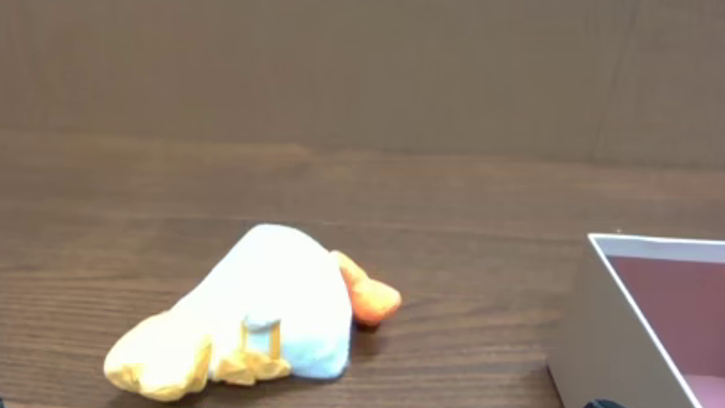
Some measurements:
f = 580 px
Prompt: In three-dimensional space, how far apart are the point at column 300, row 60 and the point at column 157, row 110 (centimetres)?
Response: It's about 16.3 centimetres.

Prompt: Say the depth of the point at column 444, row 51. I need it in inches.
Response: Somewhere near 22.4 inches.

